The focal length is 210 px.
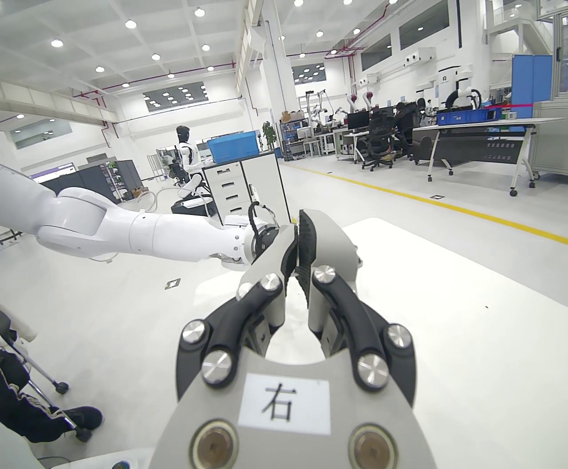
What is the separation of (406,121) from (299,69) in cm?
401.1

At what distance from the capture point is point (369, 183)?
336.5 centimetres

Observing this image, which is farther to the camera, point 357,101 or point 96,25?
point 357,101

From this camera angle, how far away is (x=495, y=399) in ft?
0.712

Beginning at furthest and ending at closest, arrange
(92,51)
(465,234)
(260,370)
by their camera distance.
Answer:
1. (92,51)
2. (465,234)
3. (260,370)

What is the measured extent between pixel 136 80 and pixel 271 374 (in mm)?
8041

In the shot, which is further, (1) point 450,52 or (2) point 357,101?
(2) point 357,101

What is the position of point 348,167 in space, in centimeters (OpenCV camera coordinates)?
(138.3, -128.5, 475.0)

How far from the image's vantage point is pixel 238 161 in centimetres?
219.7

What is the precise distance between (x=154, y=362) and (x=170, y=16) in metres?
5.463

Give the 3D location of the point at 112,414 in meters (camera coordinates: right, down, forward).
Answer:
(-0.876, 0.946, 0.918)

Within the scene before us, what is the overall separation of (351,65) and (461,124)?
5.633 meters

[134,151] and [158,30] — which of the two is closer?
[158,30]

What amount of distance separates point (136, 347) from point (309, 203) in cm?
259.8

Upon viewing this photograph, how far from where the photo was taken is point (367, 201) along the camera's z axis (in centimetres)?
273.0

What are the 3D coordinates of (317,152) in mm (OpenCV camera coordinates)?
(981, -2308, 6702)

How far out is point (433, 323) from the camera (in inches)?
12.88

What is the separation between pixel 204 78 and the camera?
6016mm

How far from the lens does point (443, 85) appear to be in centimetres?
317.1

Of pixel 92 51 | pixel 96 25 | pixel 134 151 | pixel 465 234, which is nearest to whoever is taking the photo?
pixel 465 234

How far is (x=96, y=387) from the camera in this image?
1075 mm

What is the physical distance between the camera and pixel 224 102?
6317mm

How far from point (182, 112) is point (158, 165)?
180.8 centimetres
